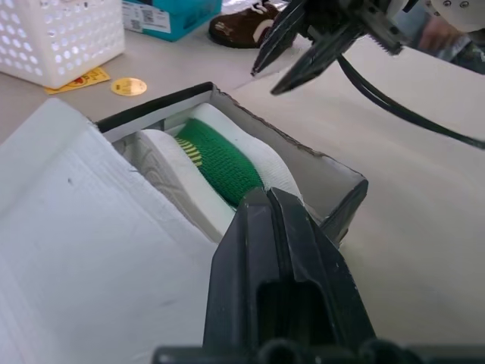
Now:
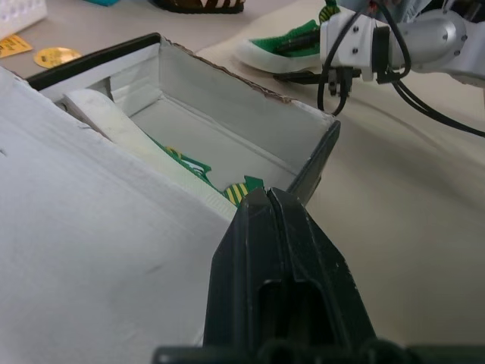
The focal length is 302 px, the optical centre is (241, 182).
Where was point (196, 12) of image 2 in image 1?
[249, 47]
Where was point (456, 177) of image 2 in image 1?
out of view
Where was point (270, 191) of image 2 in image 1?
on the gripper
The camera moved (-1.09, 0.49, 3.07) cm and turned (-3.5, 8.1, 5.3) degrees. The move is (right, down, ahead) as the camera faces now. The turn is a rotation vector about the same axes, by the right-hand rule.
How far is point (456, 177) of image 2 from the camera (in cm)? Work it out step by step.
In image 1: out of view, so can't triangulate
Depth by eye ≈ 30.0 cm
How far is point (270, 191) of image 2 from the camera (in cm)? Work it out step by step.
In image 1: it moves with the camera, so can't triangulate
Depth by eye ≈ 8.3 cm
